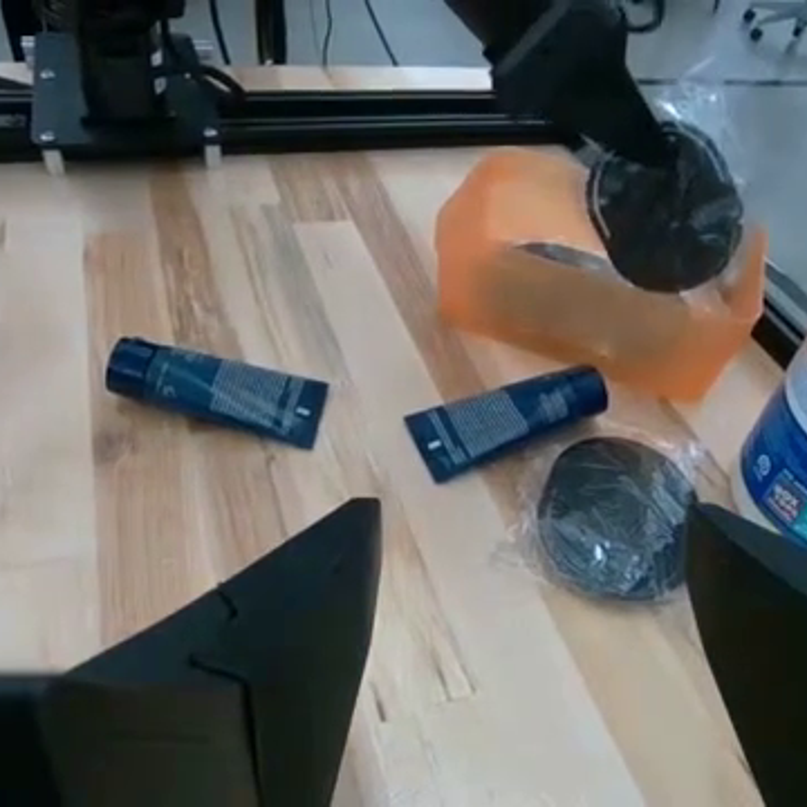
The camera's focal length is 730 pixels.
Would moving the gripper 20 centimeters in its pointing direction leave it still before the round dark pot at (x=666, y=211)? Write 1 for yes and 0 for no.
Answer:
1
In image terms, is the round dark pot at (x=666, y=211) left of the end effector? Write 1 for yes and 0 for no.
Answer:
0
